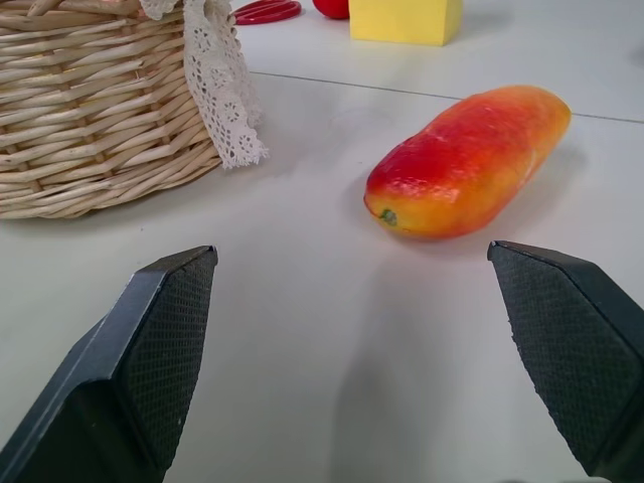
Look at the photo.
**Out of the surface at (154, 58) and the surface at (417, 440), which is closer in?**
The surface at (417, 440) is closer to the camera.

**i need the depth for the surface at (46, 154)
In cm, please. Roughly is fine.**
Estimated at 19cm.

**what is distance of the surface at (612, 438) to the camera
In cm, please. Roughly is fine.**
About 6cm.

